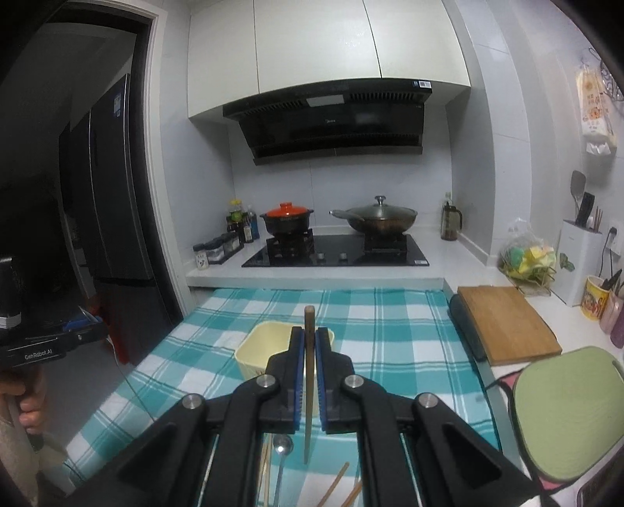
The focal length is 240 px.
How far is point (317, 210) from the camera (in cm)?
130.5
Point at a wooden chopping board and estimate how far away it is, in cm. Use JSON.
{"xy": [506, 345], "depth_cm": 34.8}
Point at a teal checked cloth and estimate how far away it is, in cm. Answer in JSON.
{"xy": [399, 338], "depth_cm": 55.4}
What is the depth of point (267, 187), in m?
1.308
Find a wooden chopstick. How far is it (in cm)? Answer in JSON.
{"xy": [345, 465], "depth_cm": 28.1}
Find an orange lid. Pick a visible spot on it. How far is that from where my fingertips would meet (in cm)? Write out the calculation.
Where the fingertips would meet: pixel (310, 336), depth ≈ 12.9 cm
Orange lid: pixel (287, 210), depth ≈ 103.3 cm
Ahead = object depth - fingertip depth = 103.3 - 12.9 = 90.4 cm
Right of the fingertips ≈ -9.3 cm
Down from the fingertips ≈ -29.9 cm
Straight-line distance = √(ahead² + right² + down²) = √(90.4² + (-9.3)² + (-29.9)²) = 95.7 cm
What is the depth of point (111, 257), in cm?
99.8
